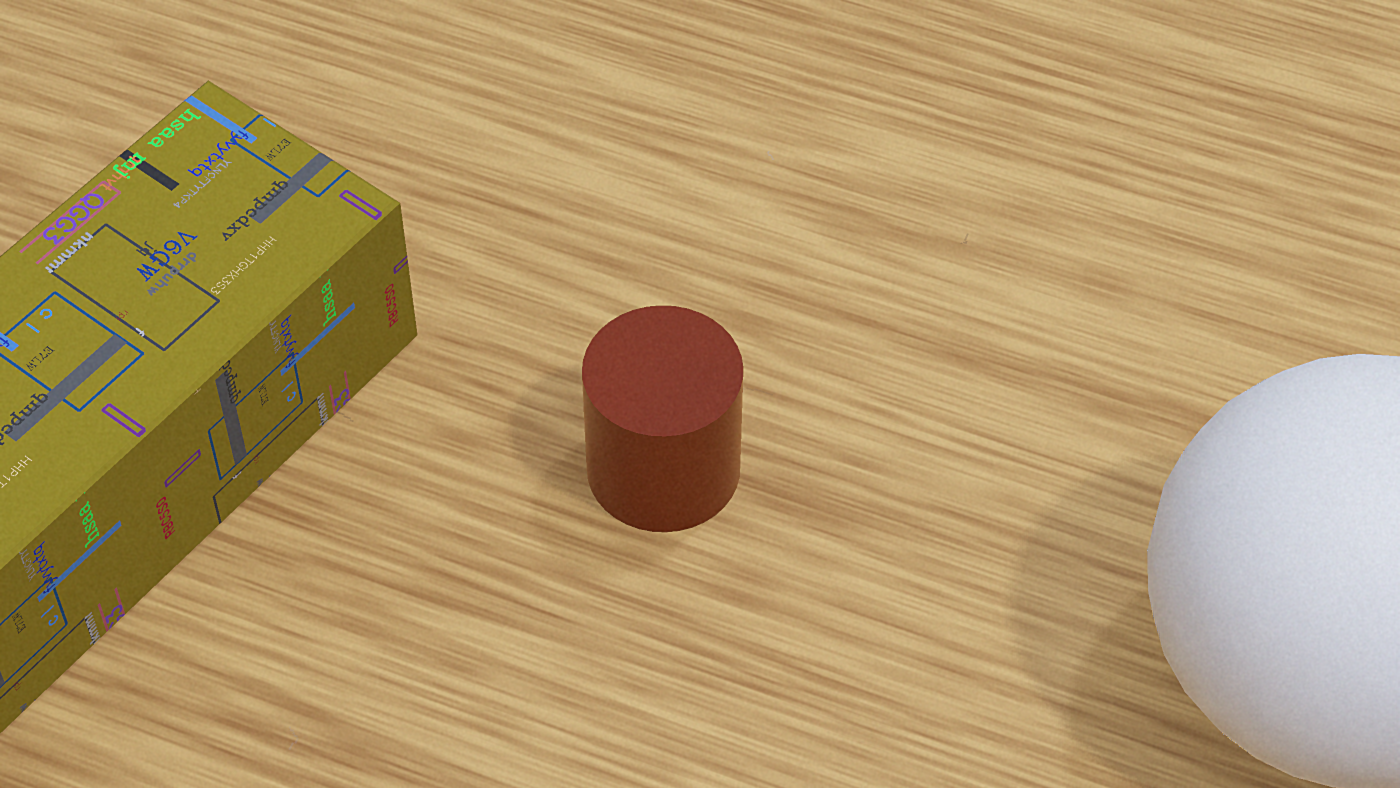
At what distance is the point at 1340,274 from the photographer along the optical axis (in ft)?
1.638

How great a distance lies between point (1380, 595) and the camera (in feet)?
1.282

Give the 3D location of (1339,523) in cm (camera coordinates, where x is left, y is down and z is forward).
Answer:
(-9.1, 1.8, 39.3)

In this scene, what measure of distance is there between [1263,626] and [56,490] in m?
0.183

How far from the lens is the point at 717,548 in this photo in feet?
1.524

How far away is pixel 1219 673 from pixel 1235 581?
0.051 ft

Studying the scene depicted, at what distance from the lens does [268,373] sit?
45.3cm

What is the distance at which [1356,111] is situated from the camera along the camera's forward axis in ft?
1.712

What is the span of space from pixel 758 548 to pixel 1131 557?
0.063 meters

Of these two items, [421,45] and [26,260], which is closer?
[26,260]

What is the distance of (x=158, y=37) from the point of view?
0.531 metres

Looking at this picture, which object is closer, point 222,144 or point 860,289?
point 222,144

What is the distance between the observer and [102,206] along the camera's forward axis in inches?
17.99

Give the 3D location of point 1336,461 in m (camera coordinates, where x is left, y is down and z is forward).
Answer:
(-0.092, 0.010, 0.397)

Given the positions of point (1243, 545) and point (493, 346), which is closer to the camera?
point (1243, 545)

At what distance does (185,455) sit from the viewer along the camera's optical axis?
0.444 meters

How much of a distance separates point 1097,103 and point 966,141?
0.089 feet

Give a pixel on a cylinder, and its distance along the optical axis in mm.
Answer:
[663,417], 445 mm
